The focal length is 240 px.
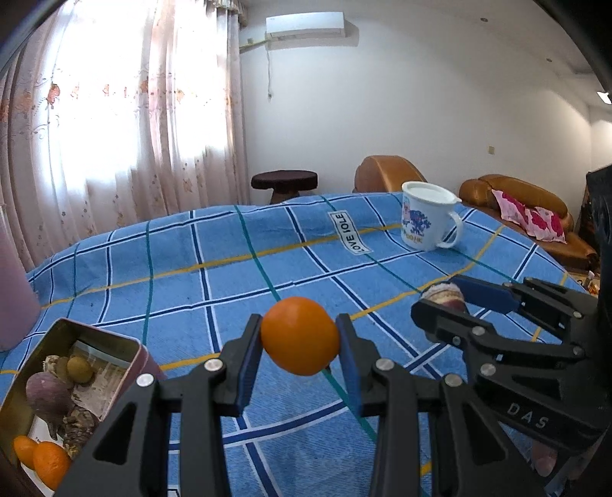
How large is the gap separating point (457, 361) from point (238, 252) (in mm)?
300

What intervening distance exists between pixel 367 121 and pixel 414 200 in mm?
2200

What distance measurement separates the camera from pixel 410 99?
1.780m

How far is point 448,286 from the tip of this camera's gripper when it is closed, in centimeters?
10.0

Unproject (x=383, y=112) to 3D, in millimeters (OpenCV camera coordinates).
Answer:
(855, -1517, 1912)

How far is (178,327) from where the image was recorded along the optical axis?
21.4cm

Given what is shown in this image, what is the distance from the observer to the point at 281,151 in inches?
89.47

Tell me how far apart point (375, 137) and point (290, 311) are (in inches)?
97.52

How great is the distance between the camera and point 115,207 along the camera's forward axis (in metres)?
0.880

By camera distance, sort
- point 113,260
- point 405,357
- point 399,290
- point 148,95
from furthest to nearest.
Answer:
point 148,95 > point 113,260 > point 399,290 > point 405,357

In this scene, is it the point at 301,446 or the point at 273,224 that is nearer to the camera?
the point at 301,446

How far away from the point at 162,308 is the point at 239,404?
224mm

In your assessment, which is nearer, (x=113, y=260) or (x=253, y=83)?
(x=113, y=260)

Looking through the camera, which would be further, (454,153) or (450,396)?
(454,153)

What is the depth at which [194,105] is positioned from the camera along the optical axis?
1.351 metres

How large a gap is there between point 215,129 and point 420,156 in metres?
2.049

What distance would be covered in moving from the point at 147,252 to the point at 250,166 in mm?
2333

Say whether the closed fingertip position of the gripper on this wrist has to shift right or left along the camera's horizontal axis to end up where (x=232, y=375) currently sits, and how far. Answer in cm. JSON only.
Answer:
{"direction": "left", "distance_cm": 2.3}

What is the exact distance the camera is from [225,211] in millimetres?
349

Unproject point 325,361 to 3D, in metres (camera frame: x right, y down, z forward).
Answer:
(0.012, 0.046, 0.101)

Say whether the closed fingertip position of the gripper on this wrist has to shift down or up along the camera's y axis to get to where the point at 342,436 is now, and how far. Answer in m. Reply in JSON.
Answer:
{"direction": "down", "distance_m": 0.083}

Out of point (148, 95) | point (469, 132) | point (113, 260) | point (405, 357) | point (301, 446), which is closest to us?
point (301, 446)

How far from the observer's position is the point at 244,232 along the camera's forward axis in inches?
13.34

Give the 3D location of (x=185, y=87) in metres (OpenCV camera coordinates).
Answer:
(-0.814, -1.242, 1.178)

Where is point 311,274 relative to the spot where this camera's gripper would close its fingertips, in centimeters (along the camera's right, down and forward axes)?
(1.6, -1.8, 16.7)

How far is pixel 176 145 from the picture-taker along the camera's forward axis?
1.245m

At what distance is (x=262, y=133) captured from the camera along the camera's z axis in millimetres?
2196
